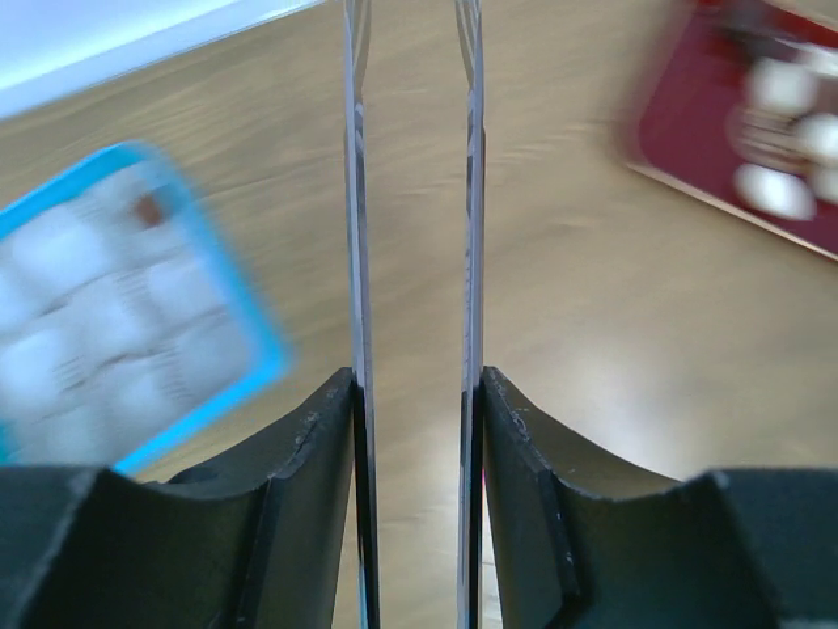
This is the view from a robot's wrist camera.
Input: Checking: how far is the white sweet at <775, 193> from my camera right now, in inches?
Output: 14.8 inches
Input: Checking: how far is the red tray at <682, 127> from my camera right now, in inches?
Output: 15.4 inches
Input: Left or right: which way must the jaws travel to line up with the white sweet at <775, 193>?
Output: right
